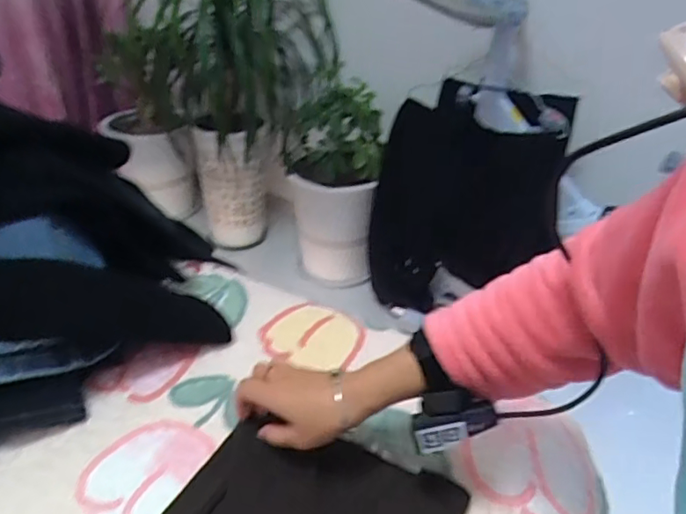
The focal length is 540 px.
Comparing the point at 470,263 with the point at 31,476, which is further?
the point at 470,263

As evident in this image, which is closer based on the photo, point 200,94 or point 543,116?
point 543,116

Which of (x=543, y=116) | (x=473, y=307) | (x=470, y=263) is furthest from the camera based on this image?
(x=470, y=263)

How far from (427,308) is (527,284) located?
117.5 centimetres

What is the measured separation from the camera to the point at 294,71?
1.527 meters

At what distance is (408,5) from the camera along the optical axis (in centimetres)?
109.3

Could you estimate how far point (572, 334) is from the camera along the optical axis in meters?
0.402

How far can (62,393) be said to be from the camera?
1.835 feet

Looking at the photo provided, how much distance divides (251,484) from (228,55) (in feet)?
4.027

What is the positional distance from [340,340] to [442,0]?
2.385 feet

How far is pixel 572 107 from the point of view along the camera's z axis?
1381 millimetres

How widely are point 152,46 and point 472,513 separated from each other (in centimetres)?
145.7

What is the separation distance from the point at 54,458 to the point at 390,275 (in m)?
1.103

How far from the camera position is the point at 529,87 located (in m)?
1.300

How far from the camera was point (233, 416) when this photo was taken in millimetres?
549

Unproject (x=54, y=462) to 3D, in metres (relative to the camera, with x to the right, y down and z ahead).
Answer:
(-0.269, 0.192, 0.508)

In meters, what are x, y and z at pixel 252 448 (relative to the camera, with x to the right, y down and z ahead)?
(-0.084, 0.178, 0.507)

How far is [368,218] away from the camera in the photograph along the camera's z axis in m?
1.534

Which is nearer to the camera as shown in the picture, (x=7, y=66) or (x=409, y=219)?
(x=409, y=219)

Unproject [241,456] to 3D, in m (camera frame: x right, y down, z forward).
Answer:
(-0.093, 0.183, 0.500)

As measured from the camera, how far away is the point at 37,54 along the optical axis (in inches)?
65.74

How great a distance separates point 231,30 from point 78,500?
46.00 inches

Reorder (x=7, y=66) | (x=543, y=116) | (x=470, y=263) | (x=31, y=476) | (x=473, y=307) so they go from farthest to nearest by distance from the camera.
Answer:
(x=7, y=66), (x=470, y=263), (x=543, y=116), (x=31, y=476), (x=473, y=307)
